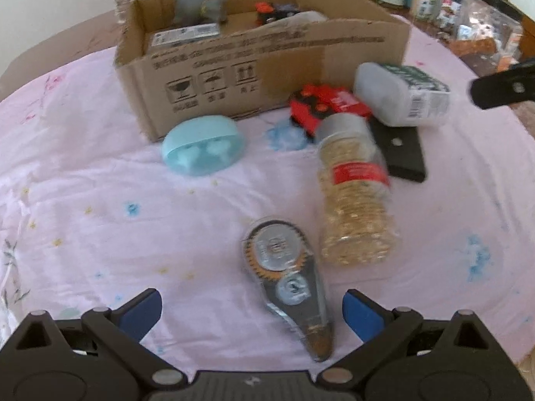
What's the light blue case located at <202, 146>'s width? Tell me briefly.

0.06 meters or so.

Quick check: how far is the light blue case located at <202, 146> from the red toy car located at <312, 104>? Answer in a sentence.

They're about 0.09 meters apart.

